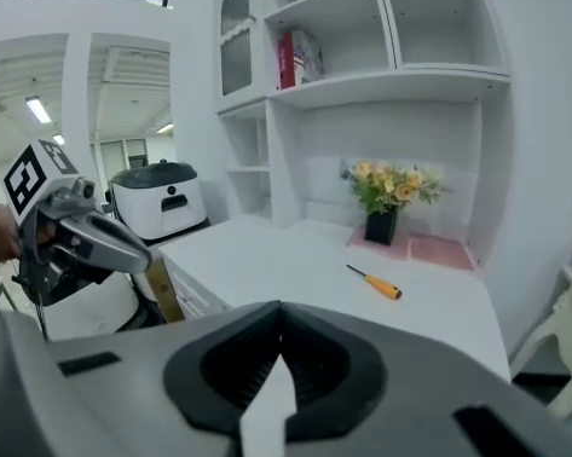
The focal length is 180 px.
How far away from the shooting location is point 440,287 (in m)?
0.371

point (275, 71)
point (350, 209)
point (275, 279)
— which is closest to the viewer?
point (275, 279)

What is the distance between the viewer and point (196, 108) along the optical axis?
1.132 meters

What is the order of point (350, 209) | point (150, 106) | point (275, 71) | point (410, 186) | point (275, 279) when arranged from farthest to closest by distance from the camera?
point (150, 106), point (350, 209), point (275, 71), point (275, 279), point (410, 186)

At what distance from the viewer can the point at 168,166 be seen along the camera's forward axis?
936 mm

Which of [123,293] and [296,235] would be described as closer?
[296,235]

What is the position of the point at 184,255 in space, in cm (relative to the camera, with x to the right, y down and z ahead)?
(-34.7, 9.7, 57.9)

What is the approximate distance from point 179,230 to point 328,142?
98.7cm

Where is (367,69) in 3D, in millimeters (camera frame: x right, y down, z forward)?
(312, -600, 516)

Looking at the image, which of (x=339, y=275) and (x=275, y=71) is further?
(x=275, y=71)

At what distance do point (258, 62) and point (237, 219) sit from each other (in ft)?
2.267

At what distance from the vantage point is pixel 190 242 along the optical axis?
0.675 metres

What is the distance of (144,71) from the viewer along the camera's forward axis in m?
1.638

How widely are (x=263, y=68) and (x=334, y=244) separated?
672mm

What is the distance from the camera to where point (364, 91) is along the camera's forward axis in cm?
46.3

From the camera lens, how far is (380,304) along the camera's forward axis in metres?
0.362

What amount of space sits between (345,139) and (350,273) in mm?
533

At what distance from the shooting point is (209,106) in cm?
103.6

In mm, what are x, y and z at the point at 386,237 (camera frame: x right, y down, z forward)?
(326, 33, 552)

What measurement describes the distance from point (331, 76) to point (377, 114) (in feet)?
0.829

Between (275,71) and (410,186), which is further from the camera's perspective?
(275,71)

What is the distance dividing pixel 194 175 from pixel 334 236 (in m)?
0.970

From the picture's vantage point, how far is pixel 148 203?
865 mm
